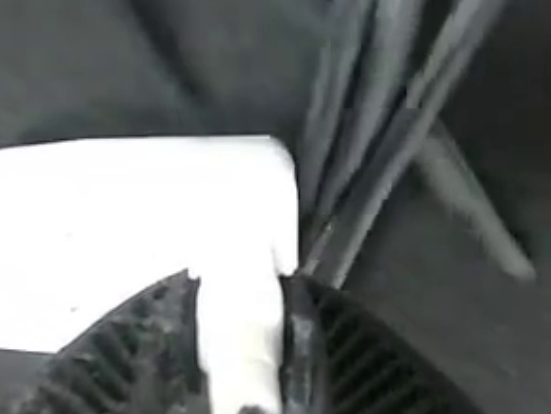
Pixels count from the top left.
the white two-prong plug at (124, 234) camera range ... 0.136 m
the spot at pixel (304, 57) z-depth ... 0.127 m
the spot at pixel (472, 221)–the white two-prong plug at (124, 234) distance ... 0.058 m
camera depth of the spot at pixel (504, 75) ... 0.126 m
